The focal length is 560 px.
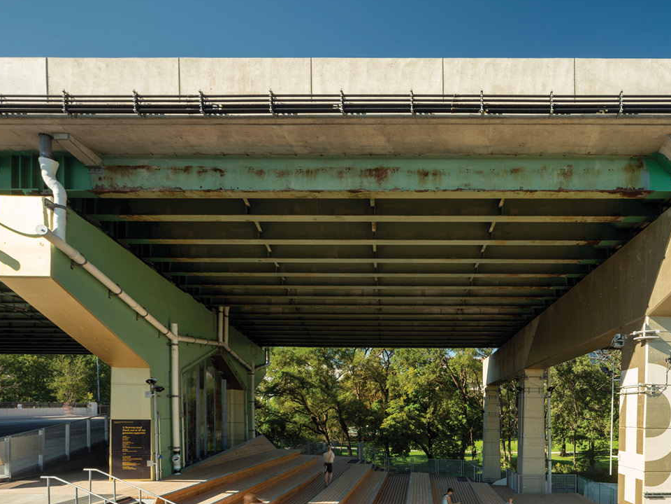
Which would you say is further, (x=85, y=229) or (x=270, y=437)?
(x=270, y=437)

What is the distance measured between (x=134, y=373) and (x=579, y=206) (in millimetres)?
11703

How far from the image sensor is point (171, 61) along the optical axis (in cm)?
975

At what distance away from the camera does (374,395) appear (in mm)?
43125

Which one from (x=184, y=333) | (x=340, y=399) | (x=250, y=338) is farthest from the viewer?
(x=340, y=399)

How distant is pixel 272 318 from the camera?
2410 centimetres

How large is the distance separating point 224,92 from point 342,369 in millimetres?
37419

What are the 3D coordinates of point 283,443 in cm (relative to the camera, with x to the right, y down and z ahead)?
(-408, 1502, 4362)

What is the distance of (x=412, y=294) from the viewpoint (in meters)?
19.0

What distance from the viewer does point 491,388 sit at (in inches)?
1234

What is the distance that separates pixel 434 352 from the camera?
44523mm

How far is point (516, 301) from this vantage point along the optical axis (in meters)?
19.1

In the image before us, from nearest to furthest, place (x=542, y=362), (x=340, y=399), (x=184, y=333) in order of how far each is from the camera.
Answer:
(x=184, y=333) → (x=542, y=362) → (x=340, y=399)

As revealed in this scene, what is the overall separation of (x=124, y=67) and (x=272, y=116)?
2.59 metres

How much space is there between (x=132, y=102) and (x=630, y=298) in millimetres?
10478

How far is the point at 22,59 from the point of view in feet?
32.3

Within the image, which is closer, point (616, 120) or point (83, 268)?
point (616, 120)

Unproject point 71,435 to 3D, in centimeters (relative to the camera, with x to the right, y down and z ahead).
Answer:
(-905, 632, 1950)

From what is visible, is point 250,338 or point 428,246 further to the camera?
point 250,338

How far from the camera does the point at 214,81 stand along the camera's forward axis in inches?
383

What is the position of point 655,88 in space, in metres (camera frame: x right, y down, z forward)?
(5.32, -2.71, 9.18)

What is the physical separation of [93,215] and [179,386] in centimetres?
632

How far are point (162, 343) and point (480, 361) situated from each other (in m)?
32.9
